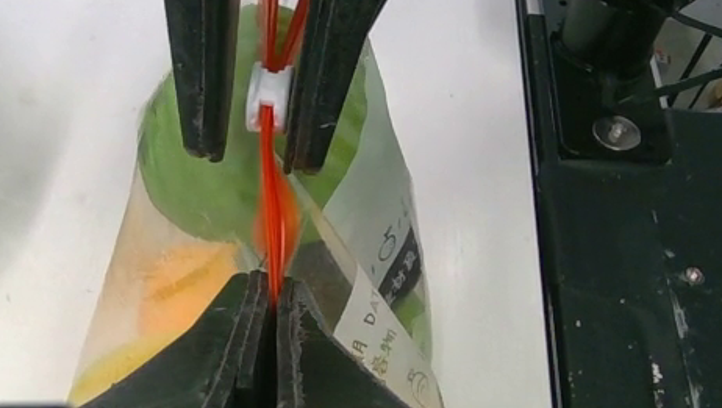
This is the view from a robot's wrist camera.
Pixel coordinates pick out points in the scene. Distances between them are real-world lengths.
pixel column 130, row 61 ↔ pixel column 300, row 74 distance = 396 mm.
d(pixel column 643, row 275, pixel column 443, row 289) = 114 mm.
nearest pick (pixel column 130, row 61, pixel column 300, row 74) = Pixel column 300, row 74.
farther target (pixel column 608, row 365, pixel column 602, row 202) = Pixel column 602, row 202.
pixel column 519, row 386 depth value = 361 mm.
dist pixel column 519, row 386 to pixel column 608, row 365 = 50 mm.
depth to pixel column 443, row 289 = 393 mm.
